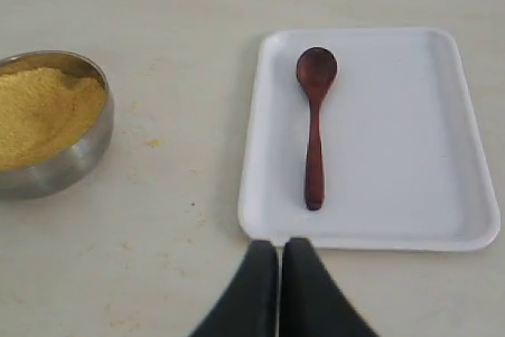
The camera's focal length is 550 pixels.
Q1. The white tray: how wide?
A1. 19.6 cm

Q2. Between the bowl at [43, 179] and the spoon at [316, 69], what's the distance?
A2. 25.8 cm

